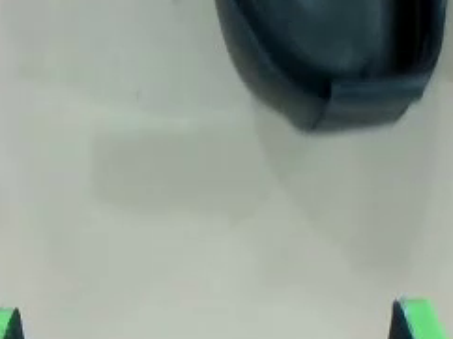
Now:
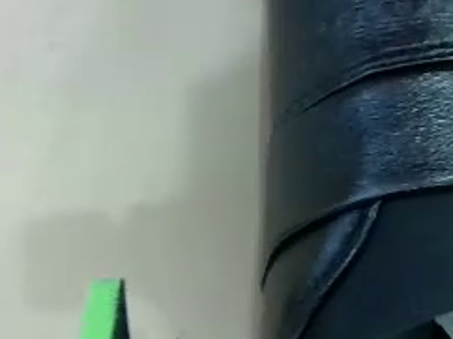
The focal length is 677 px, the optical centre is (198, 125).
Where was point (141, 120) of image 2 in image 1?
out of view
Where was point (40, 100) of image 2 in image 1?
out of view
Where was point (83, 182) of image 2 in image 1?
out of view
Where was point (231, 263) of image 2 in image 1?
out of view
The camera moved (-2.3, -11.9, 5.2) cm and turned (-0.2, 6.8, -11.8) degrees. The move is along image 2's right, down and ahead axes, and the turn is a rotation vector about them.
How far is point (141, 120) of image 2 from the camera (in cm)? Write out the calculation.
Match in image 1: out of view, so can't triangulate
Depth ≈ 18.7 cm
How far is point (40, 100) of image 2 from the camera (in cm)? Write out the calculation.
Match in image 1: out of view, so can't triangulate
Depth ≈ 18.4 cm
